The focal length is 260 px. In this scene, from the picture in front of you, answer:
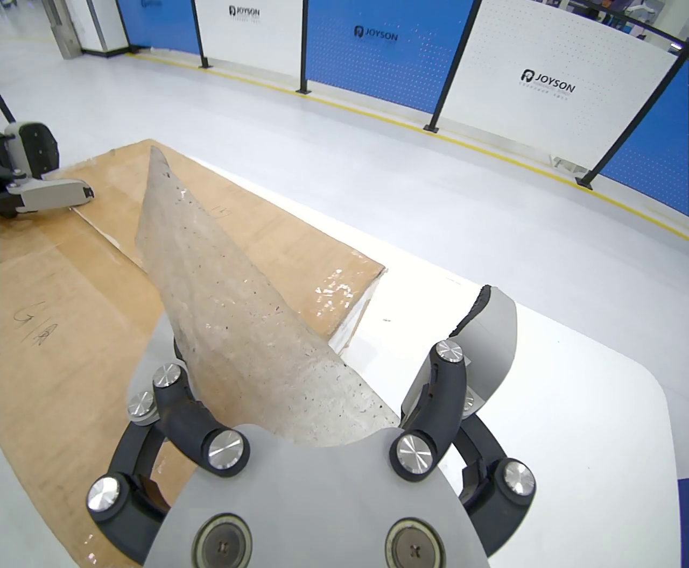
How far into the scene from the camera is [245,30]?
2.548 metres

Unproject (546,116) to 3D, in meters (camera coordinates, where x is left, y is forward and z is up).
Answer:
(-1.856, 2.011, 1.352)

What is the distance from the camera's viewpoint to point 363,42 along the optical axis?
2267 mm

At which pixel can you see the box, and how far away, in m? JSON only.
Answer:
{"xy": [65, 302], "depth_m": 0.167}

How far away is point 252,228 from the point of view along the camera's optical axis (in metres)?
0.222

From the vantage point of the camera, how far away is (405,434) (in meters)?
0.060

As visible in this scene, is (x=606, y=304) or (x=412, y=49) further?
(x=412, y=49)

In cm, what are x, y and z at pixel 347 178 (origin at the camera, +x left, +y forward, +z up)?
(-11.8, 177.3, 66.6)

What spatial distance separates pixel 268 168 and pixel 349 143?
0.761m

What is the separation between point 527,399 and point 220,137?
7.641ft

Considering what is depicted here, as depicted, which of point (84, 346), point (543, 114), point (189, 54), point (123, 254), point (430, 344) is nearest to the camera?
point (84, 346)

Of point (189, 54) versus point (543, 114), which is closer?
point (543, 114)

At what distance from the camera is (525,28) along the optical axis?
5.585 ft

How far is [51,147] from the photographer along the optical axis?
0.877 feet

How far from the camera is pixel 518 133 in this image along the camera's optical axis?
2192mm

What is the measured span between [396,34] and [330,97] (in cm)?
86.5

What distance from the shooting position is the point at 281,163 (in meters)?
1.815

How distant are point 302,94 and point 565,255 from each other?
9.258 feet
